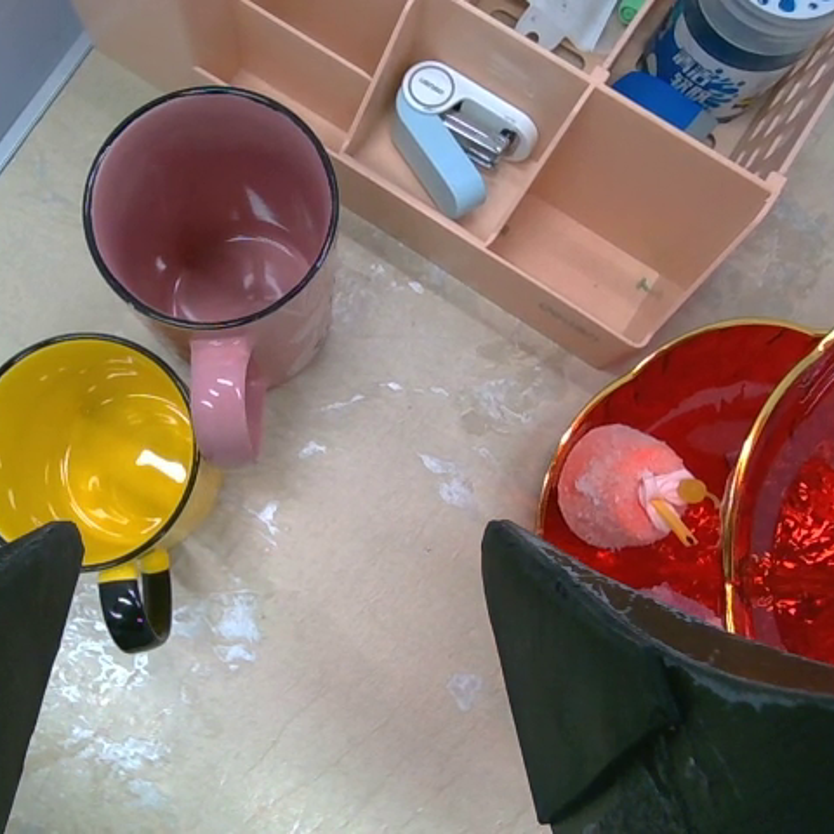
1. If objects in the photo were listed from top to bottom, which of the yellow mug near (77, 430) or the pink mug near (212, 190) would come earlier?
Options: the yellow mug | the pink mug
the pink mug
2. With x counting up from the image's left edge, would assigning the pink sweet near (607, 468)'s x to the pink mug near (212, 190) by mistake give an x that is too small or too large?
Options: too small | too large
too large
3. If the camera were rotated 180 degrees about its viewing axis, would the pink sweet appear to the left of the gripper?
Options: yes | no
yes
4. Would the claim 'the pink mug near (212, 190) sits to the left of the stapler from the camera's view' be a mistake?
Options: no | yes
no
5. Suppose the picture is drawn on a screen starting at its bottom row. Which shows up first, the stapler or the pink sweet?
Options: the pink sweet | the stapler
the pink sweet
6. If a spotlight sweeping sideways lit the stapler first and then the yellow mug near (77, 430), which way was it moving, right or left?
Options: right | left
left
